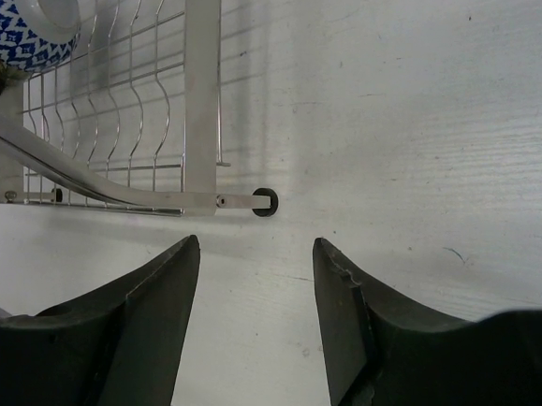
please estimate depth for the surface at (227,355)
12.9 inches.
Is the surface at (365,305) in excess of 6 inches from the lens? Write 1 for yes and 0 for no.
0
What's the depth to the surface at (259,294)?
12.0 inches.
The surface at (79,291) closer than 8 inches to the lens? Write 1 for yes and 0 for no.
0
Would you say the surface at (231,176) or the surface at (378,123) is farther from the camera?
The surface at (231,176).
